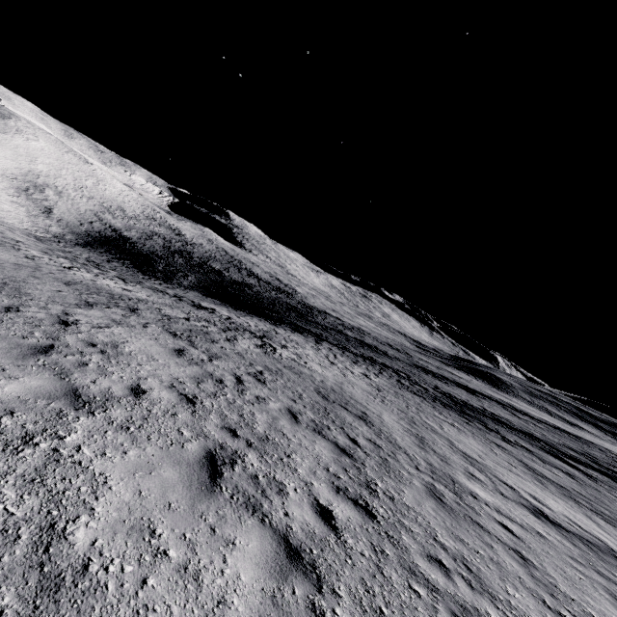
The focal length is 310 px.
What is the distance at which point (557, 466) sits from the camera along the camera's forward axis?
62.7 ft

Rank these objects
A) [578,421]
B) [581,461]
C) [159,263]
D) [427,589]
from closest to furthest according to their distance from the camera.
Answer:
1. [427,589]
2. [581,461]
3. [159,263]
4. [578,421]

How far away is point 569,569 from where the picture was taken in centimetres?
700

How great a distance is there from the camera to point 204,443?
5266 mm

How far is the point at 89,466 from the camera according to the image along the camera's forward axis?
3689mm

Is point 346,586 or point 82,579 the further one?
point 346,586

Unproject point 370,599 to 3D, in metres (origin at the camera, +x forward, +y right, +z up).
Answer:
(3.64, 0.73, -3.43)

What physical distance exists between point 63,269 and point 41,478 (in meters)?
16.4

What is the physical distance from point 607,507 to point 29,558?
21907mm

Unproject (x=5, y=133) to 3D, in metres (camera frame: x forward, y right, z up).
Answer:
(74.62, -73.34, 42.33)

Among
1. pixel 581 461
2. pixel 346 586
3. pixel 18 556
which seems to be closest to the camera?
pixel 18 556

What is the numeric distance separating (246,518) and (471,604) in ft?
11.2

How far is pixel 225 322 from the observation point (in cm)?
2255

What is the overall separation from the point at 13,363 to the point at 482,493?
39.6ft

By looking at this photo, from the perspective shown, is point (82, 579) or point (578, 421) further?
point (578, 421)

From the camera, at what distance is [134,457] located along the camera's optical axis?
13.7 ft

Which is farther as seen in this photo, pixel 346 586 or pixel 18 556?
pixel 346 586

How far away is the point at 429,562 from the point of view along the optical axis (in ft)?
15.9

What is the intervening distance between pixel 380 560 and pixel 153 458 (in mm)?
3514

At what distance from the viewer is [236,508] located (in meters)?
4.10

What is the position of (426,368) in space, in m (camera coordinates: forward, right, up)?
(51.81, 19.83, -10.12)

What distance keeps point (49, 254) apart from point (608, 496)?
3584 cm

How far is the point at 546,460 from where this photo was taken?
19.5m
